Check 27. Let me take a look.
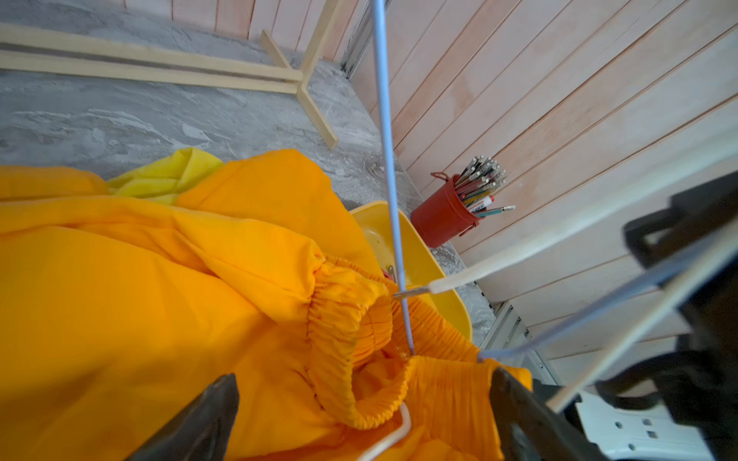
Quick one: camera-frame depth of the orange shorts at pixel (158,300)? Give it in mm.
about 110 mm
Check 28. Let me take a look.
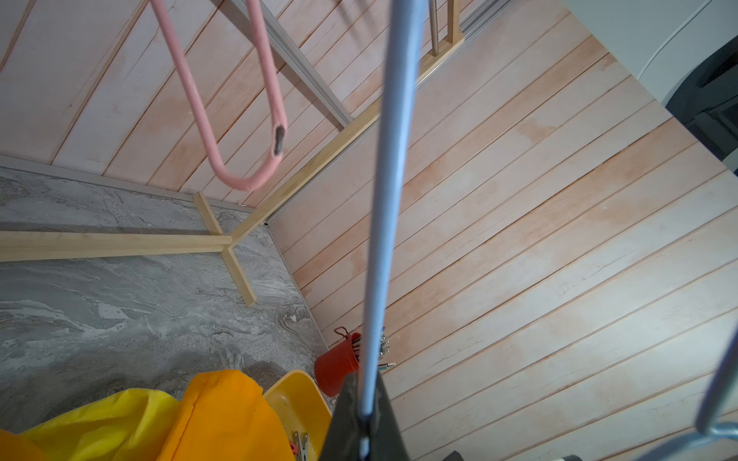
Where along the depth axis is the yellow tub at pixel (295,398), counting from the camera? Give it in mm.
about 487 mm
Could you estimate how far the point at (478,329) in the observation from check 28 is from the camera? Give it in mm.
about 654 mm
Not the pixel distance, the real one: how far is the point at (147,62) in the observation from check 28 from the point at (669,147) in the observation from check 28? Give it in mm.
about 991 mm
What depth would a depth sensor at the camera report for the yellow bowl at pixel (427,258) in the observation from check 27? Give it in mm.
about 420 mm
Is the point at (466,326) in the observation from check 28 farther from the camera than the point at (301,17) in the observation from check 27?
yes
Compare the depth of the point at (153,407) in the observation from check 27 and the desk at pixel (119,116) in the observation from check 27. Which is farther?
the desk at pixel (119,116) in the observation from check 27
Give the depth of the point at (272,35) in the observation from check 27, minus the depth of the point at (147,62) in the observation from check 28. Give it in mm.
187 mm
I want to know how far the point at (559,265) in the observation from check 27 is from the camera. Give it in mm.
about 536 mm
